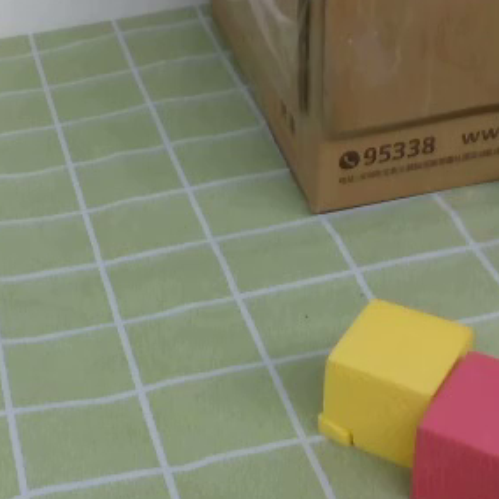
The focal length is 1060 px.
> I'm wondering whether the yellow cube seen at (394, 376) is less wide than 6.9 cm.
Yes
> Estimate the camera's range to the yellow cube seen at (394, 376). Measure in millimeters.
The yellow cube seen at (394, 376) sits about 332 mm away.
